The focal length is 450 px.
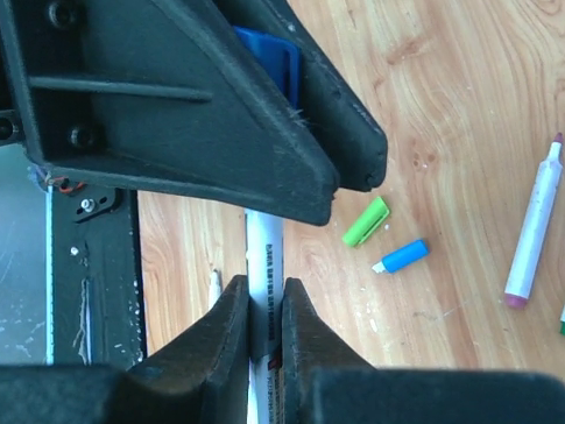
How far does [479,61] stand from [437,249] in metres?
0.14

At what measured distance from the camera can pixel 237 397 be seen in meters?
0.07

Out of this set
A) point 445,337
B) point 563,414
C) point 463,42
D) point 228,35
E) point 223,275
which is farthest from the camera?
point 223,275

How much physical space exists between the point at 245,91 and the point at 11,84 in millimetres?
67

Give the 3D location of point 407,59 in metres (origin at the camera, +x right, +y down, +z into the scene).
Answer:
(0.096, -0.117, 0.351)

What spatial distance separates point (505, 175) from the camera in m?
0.30

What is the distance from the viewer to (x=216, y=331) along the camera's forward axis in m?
0.10

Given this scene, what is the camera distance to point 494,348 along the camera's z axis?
0.27 metres

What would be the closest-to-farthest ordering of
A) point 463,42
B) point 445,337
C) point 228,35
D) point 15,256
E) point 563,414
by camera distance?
point 563,414
point 228,35
point 445,337
point 463,42
point 15,256

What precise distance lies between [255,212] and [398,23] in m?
0.31

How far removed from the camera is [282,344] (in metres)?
0.09

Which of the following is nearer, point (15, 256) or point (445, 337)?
point (445, 337)

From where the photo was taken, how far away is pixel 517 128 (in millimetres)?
299

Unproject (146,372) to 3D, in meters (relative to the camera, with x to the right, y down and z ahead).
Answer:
(-0.021, 0.025, 0.069)

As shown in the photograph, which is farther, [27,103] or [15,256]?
[15,256]

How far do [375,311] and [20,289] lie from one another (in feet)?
1.35

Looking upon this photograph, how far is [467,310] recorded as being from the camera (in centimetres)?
28.6

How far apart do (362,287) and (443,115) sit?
13.6 cm

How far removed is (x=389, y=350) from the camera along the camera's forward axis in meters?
0.30

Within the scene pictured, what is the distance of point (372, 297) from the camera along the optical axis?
1.044 feet

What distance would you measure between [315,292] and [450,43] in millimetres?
211

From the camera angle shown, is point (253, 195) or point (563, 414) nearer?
point (563, 414)

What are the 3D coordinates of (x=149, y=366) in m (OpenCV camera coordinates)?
(-0.022, 0.026, 0.076)
